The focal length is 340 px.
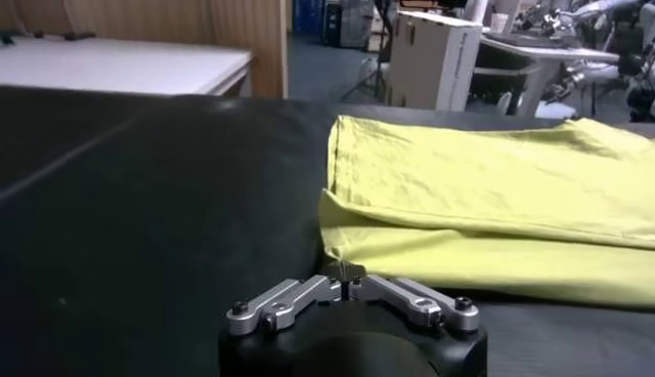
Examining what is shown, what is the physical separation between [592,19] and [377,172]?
293.6cm

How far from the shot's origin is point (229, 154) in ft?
1.363

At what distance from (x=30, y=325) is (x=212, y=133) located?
0.304 meters

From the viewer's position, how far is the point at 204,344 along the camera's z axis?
201 millimetres

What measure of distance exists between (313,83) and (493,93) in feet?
6.487

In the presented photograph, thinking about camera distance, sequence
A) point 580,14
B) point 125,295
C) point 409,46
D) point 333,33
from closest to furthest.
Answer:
point 125,295 → point 409,46 → point 580,14 → point 333,33

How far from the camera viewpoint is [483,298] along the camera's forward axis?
0.260 metres

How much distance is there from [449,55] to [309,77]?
3.069 metres

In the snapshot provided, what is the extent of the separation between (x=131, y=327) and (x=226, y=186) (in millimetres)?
169

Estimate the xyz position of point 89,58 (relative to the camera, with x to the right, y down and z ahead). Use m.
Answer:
(-0.612, -0.335, 0.854)

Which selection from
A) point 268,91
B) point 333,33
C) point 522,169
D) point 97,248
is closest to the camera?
point 97,248

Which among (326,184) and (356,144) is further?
(356,144)

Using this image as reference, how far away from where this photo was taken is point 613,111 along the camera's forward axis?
3.320 metres

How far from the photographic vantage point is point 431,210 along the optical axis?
31.9 cm

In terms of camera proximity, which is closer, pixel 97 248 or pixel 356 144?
pixel 97 248

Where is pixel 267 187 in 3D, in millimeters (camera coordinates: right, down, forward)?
(-63, -2, 353)

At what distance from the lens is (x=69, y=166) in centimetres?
37.1

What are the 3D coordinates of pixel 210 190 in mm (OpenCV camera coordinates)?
(-121, 0, 344)

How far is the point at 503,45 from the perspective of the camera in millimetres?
1370

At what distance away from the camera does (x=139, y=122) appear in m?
0.488

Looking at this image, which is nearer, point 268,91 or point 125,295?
point 125,295

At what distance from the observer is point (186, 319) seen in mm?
216

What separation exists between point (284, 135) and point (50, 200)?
267 mm
